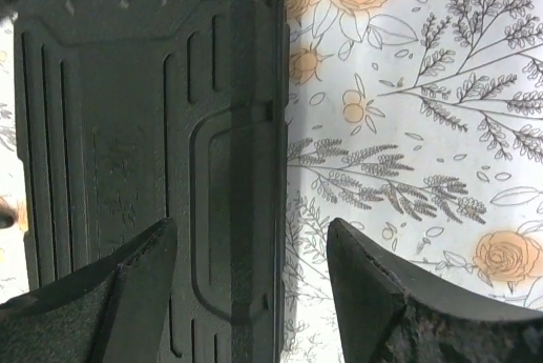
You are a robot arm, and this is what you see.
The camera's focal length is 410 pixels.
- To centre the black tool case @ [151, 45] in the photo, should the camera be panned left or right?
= left
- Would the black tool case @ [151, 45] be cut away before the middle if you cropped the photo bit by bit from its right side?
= no
